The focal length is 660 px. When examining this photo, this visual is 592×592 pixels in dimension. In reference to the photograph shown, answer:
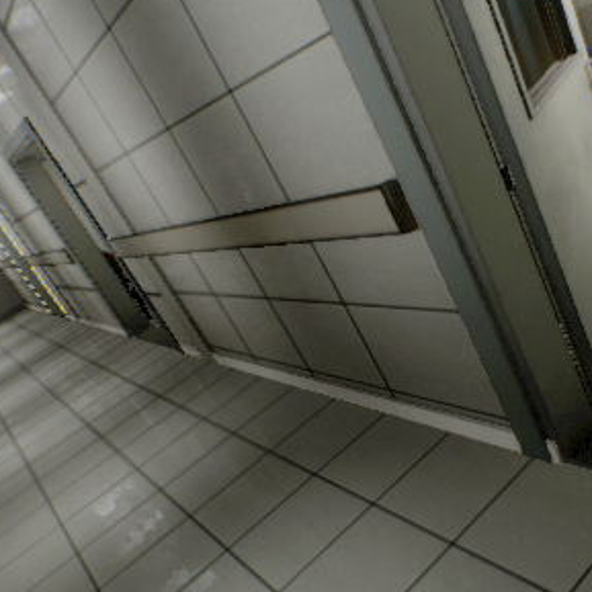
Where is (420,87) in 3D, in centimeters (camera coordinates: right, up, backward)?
(37, 58, -187)

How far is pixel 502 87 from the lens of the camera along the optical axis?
204 centimetres

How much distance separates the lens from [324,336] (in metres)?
3.36

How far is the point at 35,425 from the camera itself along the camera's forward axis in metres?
6.36

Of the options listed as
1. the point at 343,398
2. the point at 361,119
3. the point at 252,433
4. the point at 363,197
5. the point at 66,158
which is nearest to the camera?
the point at 361,119

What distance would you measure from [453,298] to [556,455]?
69 cm

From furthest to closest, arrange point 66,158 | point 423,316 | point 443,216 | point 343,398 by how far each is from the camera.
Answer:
point 66,158
point 343,398
point 423,316
point 443,216

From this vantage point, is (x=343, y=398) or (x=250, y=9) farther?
(x=343, y=398)

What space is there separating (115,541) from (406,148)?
259 cm

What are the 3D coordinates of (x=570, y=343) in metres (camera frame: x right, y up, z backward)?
(1.00, -0.17, -2.24)

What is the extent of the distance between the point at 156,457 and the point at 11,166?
13.7ft

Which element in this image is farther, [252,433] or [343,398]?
[252,433]

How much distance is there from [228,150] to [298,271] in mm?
614

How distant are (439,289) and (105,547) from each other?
2.30 metres

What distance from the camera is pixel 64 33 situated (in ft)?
12.7

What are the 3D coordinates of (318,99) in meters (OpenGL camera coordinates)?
(0.10, 0.65, -2.26)

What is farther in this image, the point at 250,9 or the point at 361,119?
the point at 250,9

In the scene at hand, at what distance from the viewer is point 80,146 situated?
192 inches

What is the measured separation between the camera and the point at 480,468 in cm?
244

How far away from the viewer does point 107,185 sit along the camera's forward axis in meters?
4.92

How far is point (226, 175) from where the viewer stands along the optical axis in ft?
10.5

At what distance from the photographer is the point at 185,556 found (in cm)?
301

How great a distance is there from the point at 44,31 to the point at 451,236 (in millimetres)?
3062
